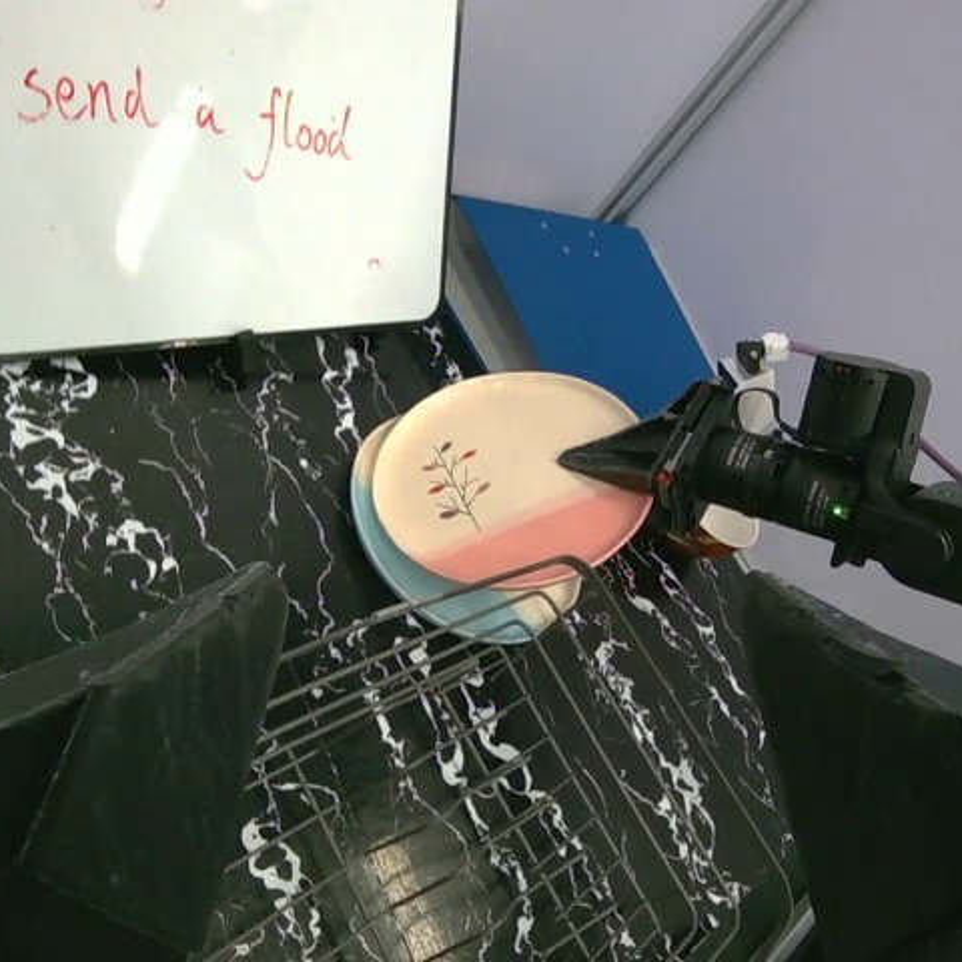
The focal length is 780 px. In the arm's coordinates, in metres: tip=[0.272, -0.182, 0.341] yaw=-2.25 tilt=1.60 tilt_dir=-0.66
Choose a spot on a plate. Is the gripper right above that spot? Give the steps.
Plate: pixel (471, 490)
Going straight down, the gripper lands at: (115, 937)
Gap right in the image ≈ 0.139 m
Gap up in the image ≈ 0.308 m
Image right, in the arm's axes = (cos(yaw), sin(yaw)) = (cos(-2.25), sin(-2.25)) = (-0.628, -0.778)
Image up, in the arm's axes = (-sin(yaw), cos(yaw)) = (0.778, -0.628)
Move = gap right · image right + gap up · image up = 0.139 · (-0.628, -0.778) + 0.308 · (0.778, -0.628) = (0.152, -0.302) m
Goal = tip + move = (0.272, -0.182) + (0.152, -0.302) = (0.424, -0.484) m
Length of the move = √(0.152² + (-0.302)²) = 0.338 m
Lined up (within 0.02 m)? 0.338 ≥ 0.02, so no
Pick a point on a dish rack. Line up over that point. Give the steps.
Dish rack: pixel (457, 792)
Going straight down, the gripper lands at: (115, 937)
Gap right in the image ≈ 0.173 m
Gap up in the image ≈ 0.105 m
Image right, in the arm's axes = (cos(yaw), sin(yaw)) = (cos(-2.25), sin(-2.25)) = (-0.628, -0.778)
Image up, in the arm's axes = (-sin(yaw), cos(yaw)) = (0.778, -0.628)
Move = gap right · image right + gap up · image up = 0.173 · (-0.628, -0.778) + 0.105 · (0.778, -0.628) = (-0.027, -0.201) m
Goal = tip + move = (0.272, -0.182) + (-0.027, -0.201) = (0.245, -0.383) m
Length of the move = √((-0.027)² + (-0.201)²) = 0.203 m
Lined up before moving (within 0.02 m)? 0.203 ≥ 0.02, so no
